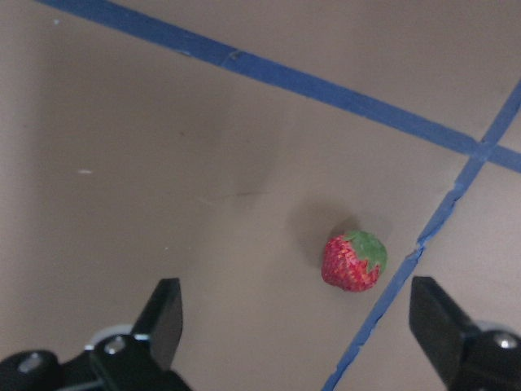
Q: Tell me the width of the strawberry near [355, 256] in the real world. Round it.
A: 3 cm.
